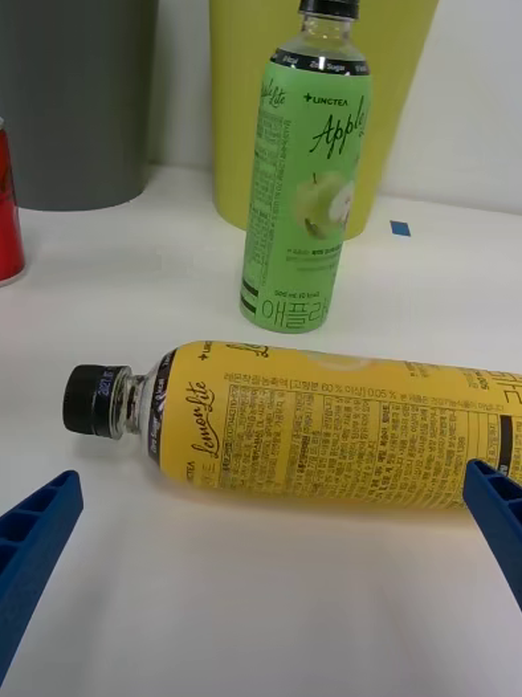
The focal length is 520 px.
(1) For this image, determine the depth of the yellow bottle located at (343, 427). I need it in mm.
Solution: 205 mm.
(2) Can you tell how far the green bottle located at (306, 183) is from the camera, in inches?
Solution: 11.4 in.
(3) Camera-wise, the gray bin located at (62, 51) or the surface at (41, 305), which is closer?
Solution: The surface at (41, 305).
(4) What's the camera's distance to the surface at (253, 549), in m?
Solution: 0.218 m.
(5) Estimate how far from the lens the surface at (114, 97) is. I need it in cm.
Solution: 45.0 cm.
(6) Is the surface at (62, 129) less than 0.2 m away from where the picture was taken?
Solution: No.
